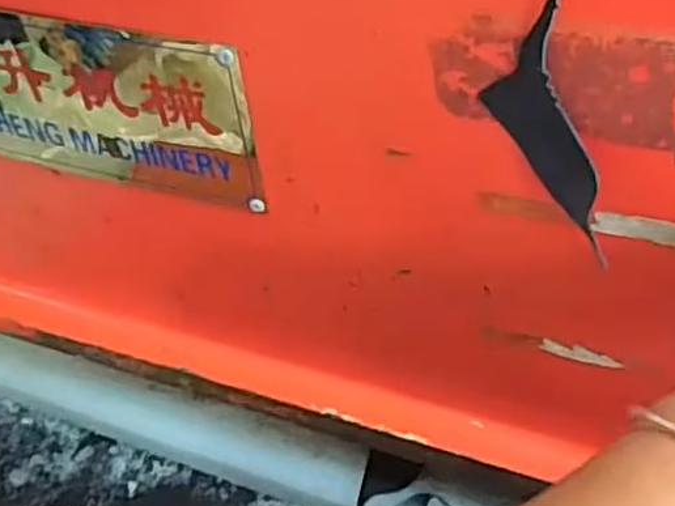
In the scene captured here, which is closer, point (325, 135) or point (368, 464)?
point (325, 135)

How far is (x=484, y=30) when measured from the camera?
30.1 centimetres

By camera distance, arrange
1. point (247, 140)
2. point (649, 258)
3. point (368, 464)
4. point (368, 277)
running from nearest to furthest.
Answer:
point (649, 258), point (247, 140), point (368, 277), point (368, 464)

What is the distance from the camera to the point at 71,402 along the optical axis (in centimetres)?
65.5

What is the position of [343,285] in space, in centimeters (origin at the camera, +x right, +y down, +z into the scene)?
(0.5, 1.7, 45.5)

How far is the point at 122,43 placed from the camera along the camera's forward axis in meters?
0.39

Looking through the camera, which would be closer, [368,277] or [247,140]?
[247,140]

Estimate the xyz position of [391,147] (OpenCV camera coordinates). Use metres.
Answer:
(0.026, -0.050, 0.366)

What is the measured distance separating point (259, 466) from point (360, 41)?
360 millimetres

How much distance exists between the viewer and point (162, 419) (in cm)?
62.3

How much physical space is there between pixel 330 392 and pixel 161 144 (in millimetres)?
188

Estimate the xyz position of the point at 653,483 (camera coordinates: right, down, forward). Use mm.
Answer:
(103, 74, 259)

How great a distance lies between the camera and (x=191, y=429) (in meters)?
0.61

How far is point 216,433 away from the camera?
1.993ft

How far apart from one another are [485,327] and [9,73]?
0.943ft

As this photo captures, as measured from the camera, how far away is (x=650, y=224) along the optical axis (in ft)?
1.10

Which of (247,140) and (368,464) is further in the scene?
(368,464)

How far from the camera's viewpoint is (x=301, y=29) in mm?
340

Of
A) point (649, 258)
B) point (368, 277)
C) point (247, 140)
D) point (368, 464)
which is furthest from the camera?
point (368, 464)

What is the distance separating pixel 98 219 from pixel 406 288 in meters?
0.20

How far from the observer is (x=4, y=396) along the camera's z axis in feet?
2.21

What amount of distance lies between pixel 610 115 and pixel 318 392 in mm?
279

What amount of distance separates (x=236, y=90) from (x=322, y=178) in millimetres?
60
